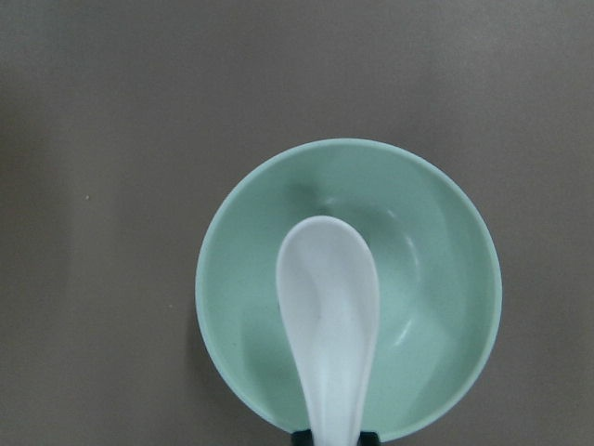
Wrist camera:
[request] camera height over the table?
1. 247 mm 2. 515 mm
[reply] 1
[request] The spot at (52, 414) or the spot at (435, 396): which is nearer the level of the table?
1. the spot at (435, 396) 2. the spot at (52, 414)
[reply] 2
